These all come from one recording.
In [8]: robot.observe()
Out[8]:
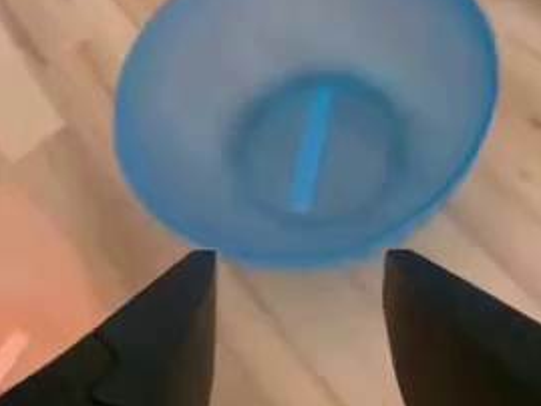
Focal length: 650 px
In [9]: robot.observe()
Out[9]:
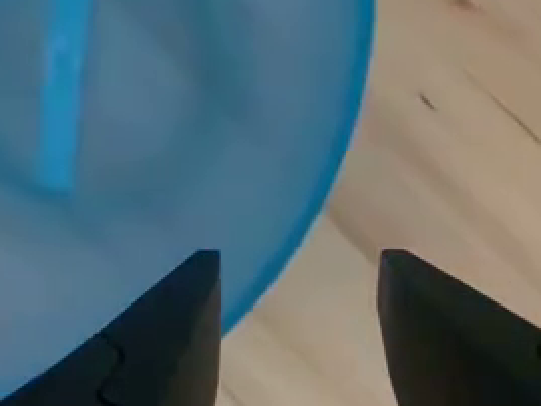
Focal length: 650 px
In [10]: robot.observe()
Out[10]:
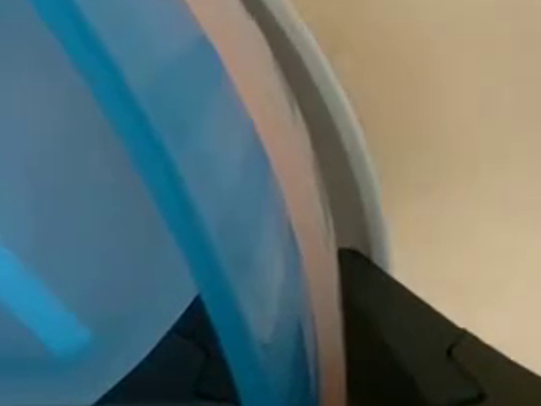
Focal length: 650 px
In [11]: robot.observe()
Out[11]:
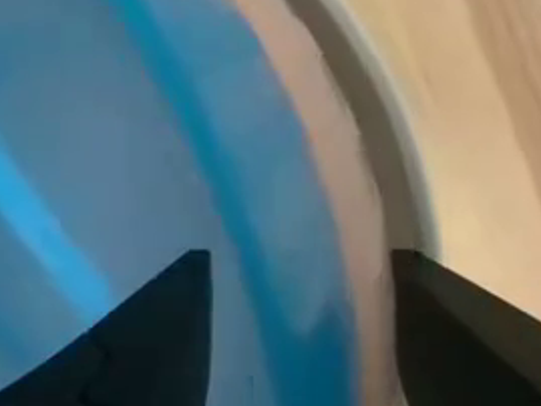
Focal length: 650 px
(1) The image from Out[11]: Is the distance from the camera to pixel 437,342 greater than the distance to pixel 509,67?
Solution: nope
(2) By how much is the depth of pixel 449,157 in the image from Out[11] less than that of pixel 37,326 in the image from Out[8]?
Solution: 0.140 m
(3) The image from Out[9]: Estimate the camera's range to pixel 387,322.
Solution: 0.100 m
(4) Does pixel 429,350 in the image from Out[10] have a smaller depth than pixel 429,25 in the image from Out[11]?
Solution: yep
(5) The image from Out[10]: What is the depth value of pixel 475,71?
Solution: 0.146 m
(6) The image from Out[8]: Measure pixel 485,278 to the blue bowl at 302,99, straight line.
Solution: 0.136 m
